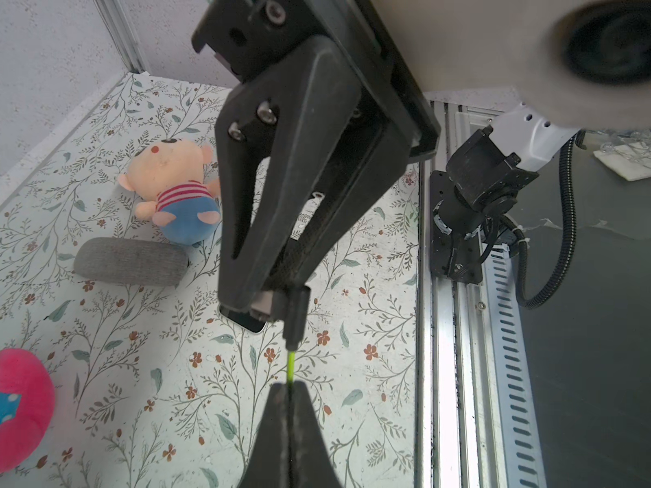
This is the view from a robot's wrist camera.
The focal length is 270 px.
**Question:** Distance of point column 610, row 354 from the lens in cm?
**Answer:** about 39.7 cm

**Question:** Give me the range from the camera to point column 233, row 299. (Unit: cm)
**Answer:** about 9.7 cm

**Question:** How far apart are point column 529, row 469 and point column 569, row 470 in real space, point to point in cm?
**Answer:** about 4.3 cm

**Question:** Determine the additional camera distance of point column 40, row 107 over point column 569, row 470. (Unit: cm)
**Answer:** about 13.8 cm

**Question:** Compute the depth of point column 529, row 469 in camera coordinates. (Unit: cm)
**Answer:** about 32.6 cm

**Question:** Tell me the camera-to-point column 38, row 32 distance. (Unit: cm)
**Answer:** about 44.2 cm

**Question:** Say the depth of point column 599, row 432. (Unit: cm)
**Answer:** about 35.1 cm

